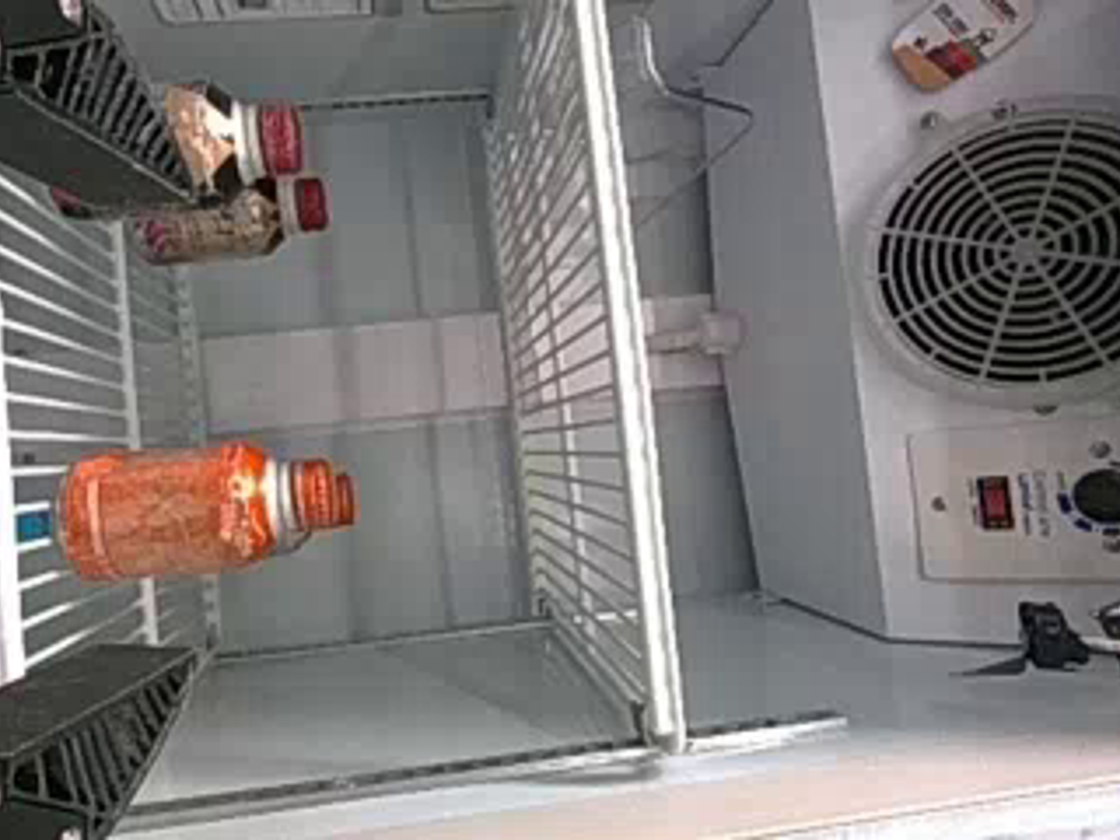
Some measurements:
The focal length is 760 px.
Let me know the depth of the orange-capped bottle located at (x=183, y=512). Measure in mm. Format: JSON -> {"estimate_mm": 366}
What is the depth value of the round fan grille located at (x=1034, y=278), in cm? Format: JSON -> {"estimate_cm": 44.3}
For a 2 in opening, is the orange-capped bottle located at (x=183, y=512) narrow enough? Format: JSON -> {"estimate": false}
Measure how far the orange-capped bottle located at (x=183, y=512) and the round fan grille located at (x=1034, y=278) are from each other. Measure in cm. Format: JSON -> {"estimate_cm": 49.3}
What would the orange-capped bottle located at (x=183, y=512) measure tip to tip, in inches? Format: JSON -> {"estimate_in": 5.7}
